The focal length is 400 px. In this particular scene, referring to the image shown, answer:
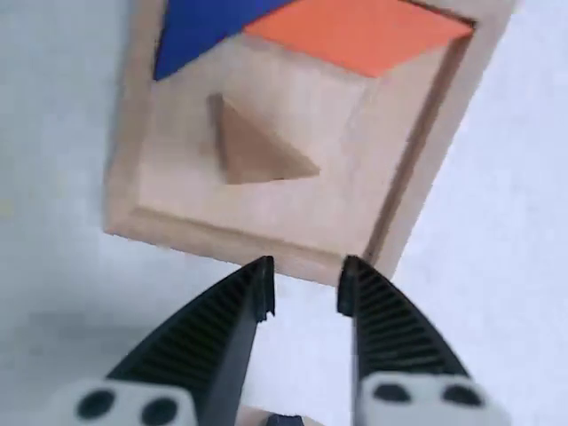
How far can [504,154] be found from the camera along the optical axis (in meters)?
0.158

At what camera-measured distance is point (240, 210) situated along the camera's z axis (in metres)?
0.166

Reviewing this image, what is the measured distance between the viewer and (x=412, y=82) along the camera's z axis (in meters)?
0.146

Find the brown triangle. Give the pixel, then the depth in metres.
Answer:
[258, 147], 0.156 metres

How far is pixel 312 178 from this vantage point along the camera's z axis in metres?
0.161

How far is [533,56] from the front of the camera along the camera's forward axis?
0.473 ft

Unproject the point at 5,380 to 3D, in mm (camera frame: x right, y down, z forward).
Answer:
(-145, 84, 200)

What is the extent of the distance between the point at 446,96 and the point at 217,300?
10.8 centimetres

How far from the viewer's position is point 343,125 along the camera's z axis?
6.02 inches

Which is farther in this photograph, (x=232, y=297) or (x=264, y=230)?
(x=264, y=230)

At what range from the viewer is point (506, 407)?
0.206 m

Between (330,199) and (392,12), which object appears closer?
(392,12)

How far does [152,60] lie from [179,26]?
0.67 inches

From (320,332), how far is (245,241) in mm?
59

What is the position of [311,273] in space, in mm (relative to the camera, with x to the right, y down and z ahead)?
(8, 26, 175)

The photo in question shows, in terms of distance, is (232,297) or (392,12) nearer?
(232,297)

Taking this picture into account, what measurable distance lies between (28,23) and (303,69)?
99mm

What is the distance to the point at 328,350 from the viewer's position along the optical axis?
193 millimetres
